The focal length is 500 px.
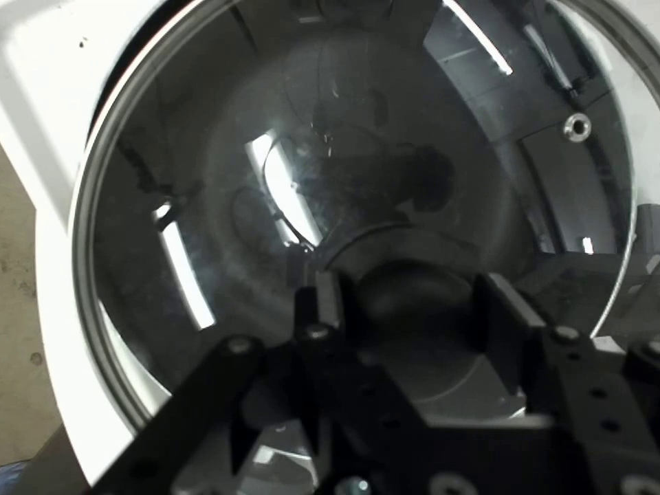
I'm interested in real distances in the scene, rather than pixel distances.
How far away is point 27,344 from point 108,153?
1318mm

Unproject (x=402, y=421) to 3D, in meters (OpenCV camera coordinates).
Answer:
(0.013, 0.031, 0.090)

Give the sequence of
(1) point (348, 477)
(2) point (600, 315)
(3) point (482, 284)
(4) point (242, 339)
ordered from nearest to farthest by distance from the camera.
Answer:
(1) point (348, 477)
(4) point (242, 339)
(3) point (482, 284)
(2) point (600, 315)

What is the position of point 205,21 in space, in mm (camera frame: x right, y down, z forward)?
(-47, -84, 187)

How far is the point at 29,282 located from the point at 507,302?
133.5cm

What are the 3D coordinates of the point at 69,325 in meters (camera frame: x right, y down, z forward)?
(-0.201, 0.060, 0.383)

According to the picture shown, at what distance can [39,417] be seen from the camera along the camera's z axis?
1354 millimetres

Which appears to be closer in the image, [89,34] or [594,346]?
[594,346]

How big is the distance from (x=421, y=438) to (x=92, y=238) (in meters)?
0.170

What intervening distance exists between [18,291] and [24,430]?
42.8 centimetres

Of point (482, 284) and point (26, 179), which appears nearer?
point (482, 284)

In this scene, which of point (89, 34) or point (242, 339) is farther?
point (89, 34)

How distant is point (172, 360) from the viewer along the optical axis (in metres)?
0.211

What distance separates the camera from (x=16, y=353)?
1292 millimetres

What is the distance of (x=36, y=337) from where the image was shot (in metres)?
1.272

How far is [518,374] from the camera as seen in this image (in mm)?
135

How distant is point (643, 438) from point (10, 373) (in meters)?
1.553

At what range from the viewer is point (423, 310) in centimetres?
14.7

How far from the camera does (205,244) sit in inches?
8.29

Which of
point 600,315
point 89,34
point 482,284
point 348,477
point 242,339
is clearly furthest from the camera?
point 89,34

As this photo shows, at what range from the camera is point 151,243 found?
8.25 inches

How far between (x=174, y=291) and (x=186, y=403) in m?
0.119

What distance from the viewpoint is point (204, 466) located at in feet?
0.290
